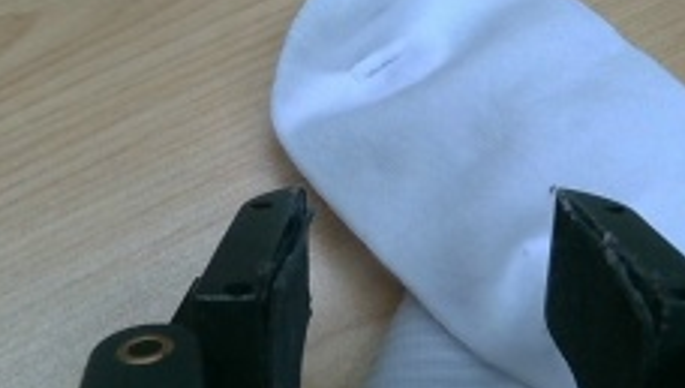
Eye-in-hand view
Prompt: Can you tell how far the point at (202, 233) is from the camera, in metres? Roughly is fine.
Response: 0.14 metres

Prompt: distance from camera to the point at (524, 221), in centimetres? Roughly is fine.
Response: 11 centimetres

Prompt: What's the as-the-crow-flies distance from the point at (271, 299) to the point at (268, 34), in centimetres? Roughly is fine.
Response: 11 centimetres

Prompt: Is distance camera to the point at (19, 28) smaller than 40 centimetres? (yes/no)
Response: Yes

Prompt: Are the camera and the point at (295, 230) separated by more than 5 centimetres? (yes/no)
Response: Yes

